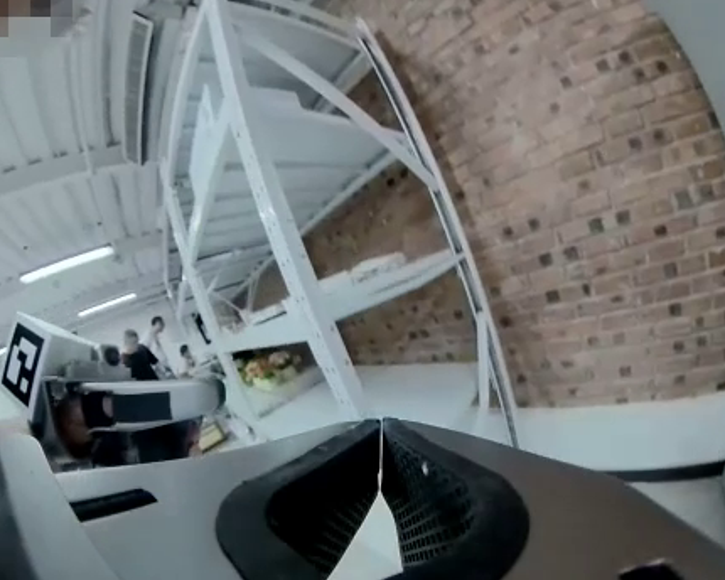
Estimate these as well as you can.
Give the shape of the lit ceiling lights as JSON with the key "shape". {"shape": "long, straight strips"}
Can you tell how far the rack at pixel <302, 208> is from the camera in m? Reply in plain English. It's 1.098 metres away.
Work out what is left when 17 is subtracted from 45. Subtracting 17 from 45 leaves 28.
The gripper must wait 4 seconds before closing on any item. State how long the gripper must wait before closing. 4 seconds
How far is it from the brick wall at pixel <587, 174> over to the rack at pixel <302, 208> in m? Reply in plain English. I get 1.059 metres.
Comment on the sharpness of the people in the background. Somewhat blurry and lacking detail
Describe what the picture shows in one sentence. A wide-angle, tilted view past a dark gripper shows a white metal shelving rack beside a brick wall, with a few people in the background on the left.
